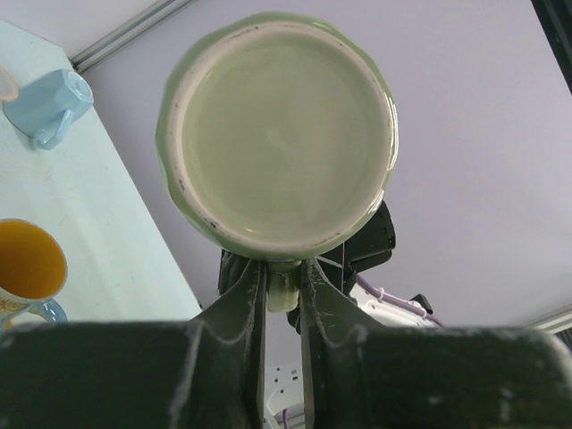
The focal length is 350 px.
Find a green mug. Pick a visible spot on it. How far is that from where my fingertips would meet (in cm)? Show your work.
Where the fingertips would meet: at (284, 258), depth ~ 14.9 cm
Green mug: at (277, 127), depth ~ 10.7 cm
Forward = object depth - fingertip depth = 10.7 - 14.9 = -4.2 cm
Right of the fingertips ~ -0.2 cm
Down from the fingertips ~ -4.5 cm
Distance = sqrt(forward**2 + right**2 + down**2) = sqrt((-4.2)**2 + (-0.2)**2 + (-4.5)**2) = 6.2 cm
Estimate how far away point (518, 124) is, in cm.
74.3
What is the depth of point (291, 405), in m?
0.526
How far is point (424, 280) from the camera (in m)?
0.817
